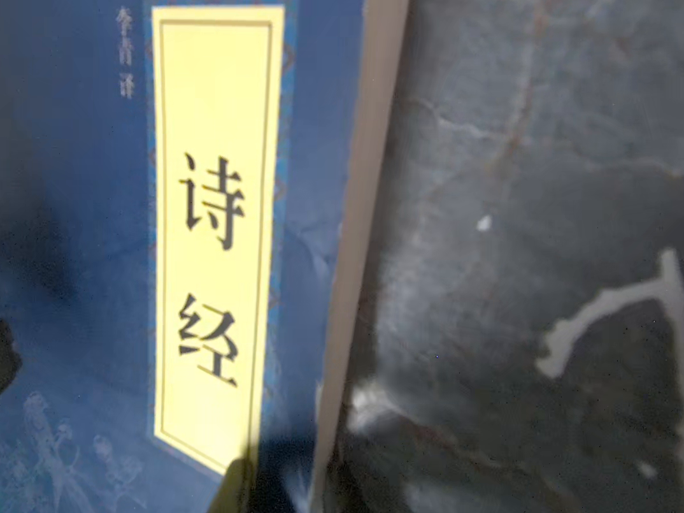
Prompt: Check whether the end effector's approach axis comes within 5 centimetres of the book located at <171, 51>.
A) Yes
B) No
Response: B)

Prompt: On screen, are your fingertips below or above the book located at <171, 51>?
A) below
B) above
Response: A)

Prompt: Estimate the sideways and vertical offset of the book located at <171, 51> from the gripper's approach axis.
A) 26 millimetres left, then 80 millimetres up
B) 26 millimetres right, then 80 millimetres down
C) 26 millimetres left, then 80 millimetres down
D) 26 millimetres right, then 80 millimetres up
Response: A)

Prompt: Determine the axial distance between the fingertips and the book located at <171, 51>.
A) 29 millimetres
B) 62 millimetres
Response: A)

